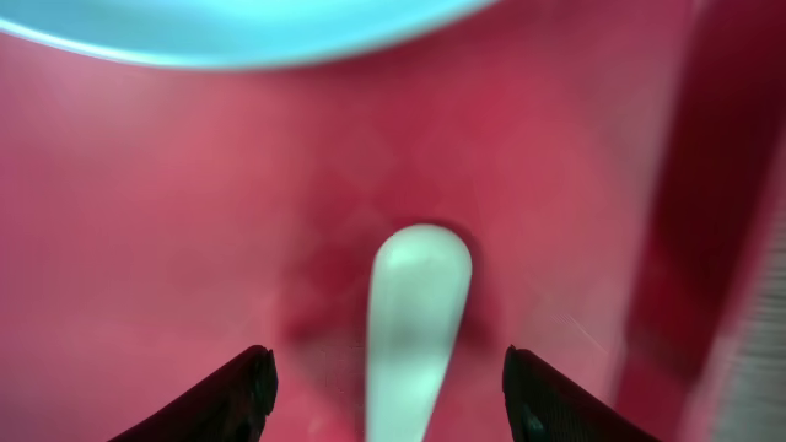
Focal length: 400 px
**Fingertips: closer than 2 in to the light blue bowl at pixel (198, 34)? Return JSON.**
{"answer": false}

